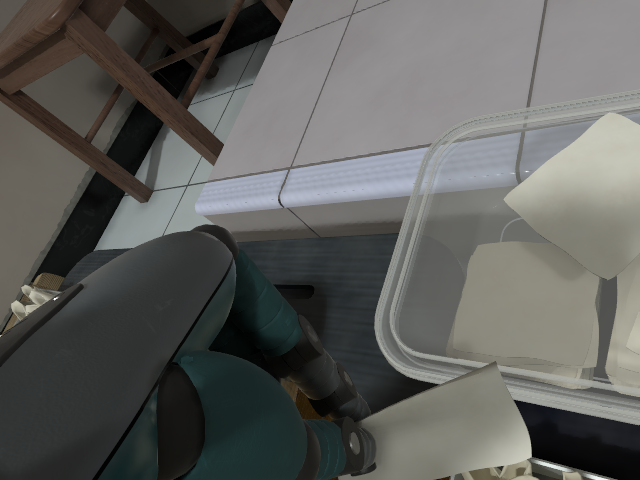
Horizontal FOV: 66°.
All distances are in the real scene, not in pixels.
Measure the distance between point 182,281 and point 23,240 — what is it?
1288mm

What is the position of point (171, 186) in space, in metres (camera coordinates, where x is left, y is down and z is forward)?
(0.376, -0.135, 1.255)

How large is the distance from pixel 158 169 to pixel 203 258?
131.3cm

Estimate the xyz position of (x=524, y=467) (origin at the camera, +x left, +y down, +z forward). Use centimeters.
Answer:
(-9.5, 10.5, 23.0)

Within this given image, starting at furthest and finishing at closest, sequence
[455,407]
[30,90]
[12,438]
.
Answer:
[30,90] → [455,407] → [12,438]

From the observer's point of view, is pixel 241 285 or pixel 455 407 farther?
pixel 455 407

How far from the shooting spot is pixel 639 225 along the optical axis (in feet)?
0.706

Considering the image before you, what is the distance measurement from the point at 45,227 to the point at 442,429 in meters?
1.295

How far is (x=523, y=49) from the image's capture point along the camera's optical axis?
1.792ft

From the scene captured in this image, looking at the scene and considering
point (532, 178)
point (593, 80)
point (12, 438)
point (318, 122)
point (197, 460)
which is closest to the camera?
point (12, 438)

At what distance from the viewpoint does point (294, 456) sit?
0.378 ft

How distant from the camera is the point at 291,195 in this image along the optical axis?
654 mm

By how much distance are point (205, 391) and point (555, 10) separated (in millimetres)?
605

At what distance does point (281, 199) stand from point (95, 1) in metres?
0.482

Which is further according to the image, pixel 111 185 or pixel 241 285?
pixel 111 185

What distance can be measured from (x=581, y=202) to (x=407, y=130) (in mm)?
370

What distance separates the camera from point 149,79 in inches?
34.09

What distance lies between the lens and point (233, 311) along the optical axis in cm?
14.8

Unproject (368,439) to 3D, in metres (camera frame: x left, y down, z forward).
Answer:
(-0.017, 0.070, 0.174)

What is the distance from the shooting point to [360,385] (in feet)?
1.106

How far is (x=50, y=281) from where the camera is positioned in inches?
42.74

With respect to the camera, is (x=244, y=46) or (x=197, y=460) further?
(x=244, y=46)

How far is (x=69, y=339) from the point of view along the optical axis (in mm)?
86
